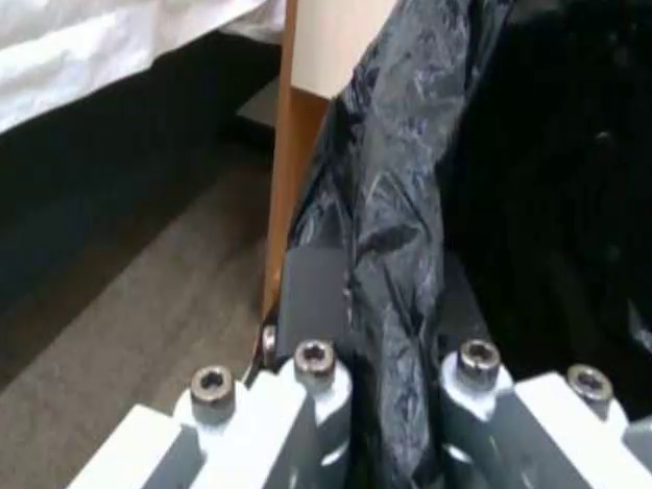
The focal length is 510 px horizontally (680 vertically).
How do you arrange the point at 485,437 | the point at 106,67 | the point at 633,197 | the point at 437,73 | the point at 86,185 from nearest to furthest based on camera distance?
the point at 485,437 < the point at 437,73 < the point at 633,197 < the point at 106,67 < the point at 86,185

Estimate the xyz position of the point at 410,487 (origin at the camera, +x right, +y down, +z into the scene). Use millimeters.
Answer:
(14, 30, 85)

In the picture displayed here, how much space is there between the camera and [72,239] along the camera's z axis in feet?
1.494

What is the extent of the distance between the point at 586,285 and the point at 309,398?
0.501 feet

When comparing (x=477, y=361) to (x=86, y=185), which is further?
(x=86, y=185)

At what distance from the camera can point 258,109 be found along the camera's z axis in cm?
108.6

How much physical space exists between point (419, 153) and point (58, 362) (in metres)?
0.654

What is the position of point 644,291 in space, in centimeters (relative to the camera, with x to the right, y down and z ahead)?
(11.9, 1.3, 19.2)

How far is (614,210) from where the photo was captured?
7.41 inches

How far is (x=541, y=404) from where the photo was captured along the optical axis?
80 millimetres

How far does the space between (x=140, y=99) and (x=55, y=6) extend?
0.680 feet

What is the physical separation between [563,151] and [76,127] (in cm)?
37.9

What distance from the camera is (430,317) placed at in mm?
97

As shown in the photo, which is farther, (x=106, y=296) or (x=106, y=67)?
(x=106, y=296)

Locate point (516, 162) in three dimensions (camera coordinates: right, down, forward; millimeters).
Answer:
(69, -22, 185)

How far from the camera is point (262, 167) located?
1.052 meters

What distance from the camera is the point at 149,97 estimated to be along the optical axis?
50.3 cm

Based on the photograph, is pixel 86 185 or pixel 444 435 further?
pixel 86 185

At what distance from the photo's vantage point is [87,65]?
0.317m

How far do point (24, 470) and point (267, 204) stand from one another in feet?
1.730

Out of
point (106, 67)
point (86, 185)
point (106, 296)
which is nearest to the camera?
point (106, 67)

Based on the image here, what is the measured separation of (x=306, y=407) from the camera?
0.086m
